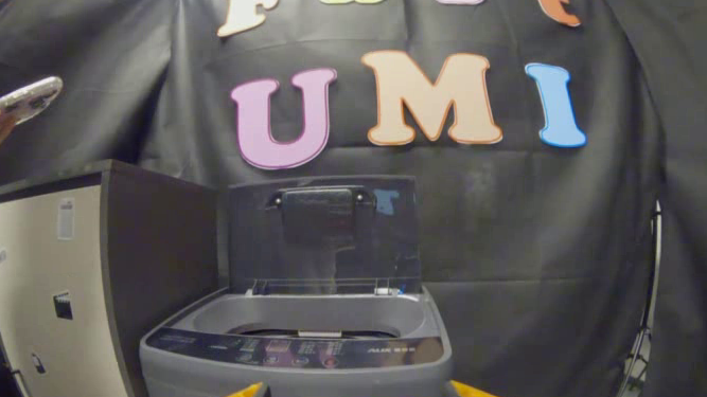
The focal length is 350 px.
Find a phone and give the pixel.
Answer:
(31, 98)

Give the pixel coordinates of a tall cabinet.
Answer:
(84, 309)

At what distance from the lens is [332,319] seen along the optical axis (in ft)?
1.920

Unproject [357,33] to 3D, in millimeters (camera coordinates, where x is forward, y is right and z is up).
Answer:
(896, 8, 550)

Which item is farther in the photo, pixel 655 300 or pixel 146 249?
pixel 655 300

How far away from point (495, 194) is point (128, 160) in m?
1.007

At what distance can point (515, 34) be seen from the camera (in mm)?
872

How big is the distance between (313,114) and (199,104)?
37.4 centimetres

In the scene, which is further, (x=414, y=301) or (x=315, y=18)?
(x=315, y=18)

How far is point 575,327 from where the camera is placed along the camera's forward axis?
75.1cm

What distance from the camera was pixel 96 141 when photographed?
2.387 feet

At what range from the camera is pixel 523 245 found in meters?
0.787

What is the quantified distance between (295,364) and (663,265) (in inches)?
44.73

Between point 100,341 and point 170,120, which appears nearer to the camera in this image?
point 100,341

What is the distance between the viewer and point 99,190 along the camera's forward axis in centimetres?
32.8

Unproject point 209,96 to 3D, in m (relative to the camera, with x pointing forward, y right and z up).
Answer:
(0.939, -0.425, 0.362)

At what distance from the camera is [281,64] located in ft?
2.957

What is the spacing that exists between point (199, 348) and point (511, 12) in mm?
1271

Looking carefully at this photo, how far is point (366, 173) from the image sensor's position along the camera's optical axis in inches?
32.69
